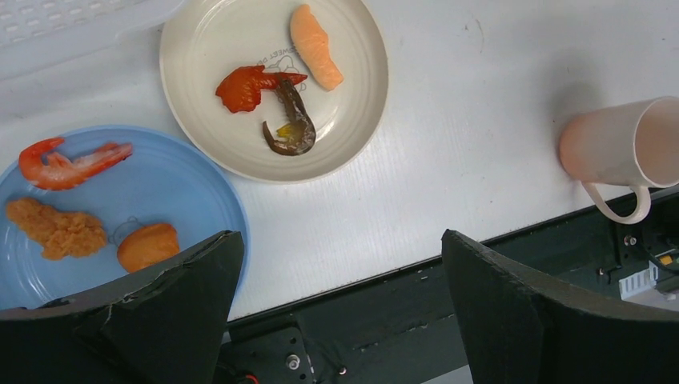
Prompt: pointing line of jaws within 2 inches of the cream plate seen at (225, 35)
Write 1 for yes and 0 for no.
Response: 0

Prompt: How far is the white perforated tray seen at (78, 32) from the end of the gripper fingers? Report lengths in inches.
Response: 7.7

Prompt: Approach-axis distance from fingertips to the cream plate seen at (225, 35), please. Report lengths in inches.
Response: 8.9

